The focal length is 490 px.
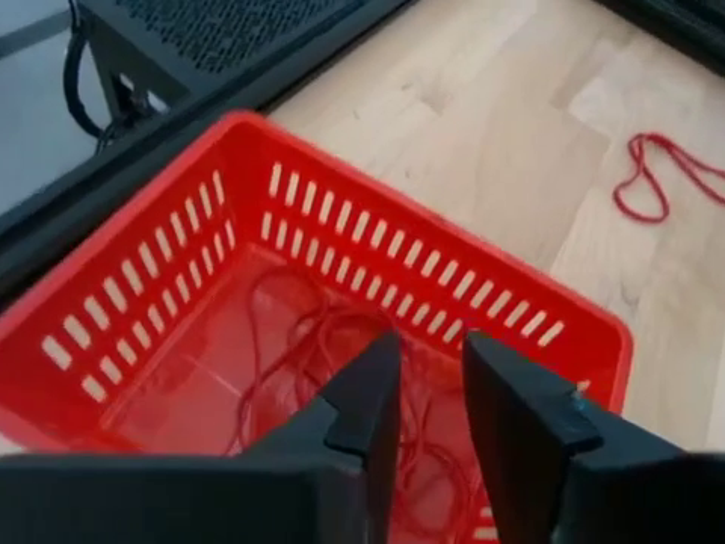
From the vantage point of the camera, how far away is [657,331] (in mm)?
229

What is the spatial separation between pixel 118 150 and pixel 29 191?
1131mm

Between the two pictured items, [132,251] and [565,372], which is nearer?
[132,251]

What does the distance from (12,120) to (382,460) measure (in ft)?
4.80

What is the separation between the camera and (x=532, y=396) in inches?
2.81

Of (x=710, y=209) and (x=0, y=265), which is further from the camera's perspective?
(x=710, y=209)

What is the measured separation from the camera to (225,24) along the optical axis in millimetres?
681

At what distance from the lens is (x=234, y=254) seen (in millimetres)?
196

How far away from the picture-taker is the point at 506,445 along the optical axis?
77mm

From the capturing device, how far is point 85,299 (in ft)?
0.46

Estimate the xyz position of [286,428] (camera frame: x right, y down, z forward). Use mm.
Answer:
(-10, 21, 65)

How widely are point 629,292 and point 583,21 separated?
9.53 inches

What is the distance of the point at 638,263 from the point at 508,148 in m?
0.09

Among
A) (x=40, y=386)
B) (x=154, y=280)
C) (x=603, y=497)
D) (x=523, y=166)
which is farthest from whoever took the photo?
(x=523, y=166)

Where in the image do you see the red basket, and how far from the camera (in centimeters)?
[97, 363], 14.9 centimeters

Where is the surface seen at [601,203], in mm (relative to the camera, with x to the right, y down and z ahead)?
(134, -39, 267)

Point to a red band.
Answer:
(663, 142)

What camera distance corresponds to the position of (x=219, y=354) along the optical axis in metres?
0.18

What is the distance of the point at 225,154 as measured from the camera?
0.17 m
